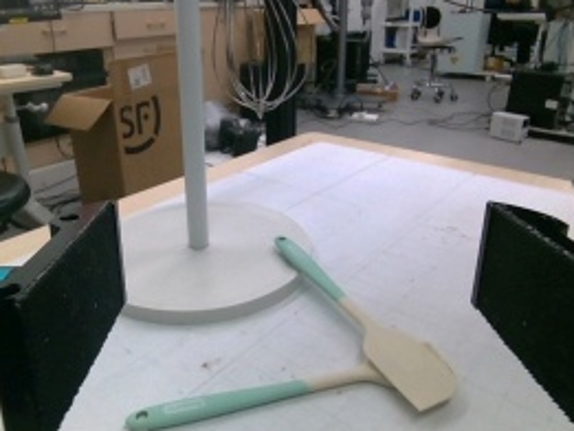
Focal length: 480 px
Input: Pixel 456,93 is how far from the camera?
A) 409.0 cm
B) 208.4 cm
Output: A) 409.0 cm
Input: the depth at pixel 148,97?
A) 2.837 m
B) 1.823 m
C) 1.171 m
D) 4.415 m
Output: B) 1.823 m
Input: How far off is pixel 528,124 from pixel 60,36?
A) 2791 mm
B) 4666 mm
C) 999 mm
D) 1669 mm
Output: A) 2791 mm
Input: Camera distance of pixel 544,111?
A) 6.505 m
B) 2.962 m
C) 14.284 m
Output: B) 2.962 m
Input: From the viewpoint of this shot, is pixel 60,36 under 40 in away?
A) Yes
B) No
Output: B) No
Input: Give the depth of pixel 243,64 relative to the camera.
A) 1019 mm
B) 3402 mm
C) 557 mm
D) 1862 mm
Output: B) 3402 mm
